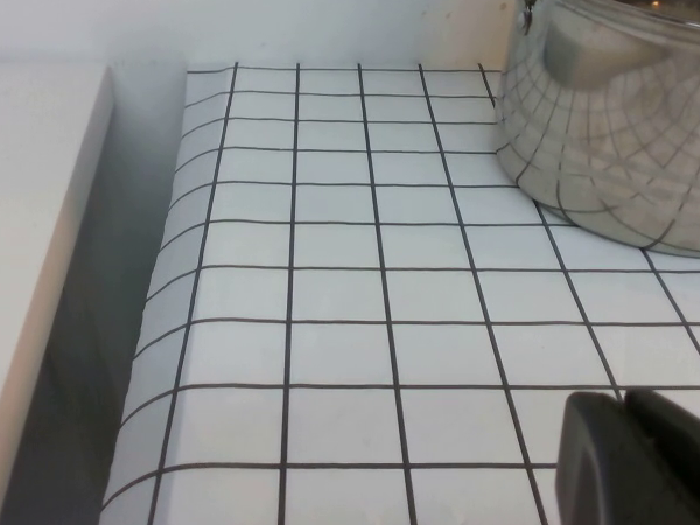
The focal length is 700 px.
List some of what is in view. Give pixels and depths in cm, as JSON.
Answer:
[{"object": "white ledge", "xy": [30, 266], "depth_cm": 39.7}]

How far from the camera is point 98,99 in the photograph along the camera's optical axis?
546 millimetres

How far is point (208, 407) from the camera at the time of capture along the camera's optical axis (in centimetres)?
30.9

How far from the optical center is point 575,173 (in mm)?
401

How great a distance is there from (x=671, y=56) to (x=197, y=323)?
0.26 meters

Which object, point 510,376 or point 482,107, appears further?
point 482,107

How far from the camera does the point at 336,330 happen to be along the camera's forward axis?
347 millimetres

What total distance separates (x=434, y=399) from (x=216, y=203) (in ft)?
0.62

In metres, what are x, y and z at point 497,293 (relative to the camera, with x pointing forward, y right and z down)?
(0.372, 0.078, 0.016)

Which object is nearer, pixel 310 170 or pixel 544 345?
pixel 544 345

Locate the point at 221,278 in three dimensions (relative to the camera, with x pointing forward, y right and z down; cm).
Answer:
(37.6, -6.9, 0.8)

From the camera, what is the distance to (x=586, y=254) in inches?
15.73

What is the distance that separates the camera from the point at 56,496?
658 millimetres

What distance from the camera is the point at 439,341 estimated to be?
13.54 inches

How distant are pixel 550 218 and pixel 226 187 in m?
0.20

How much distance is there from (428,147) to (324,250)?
0.443ft

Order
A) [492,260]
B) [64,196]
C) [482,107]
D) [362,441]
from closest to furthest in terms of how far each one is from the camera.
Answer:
[362,441] < [492,260] < [64,196] < [482,107]

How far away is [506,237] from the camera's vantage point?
1.345 feet
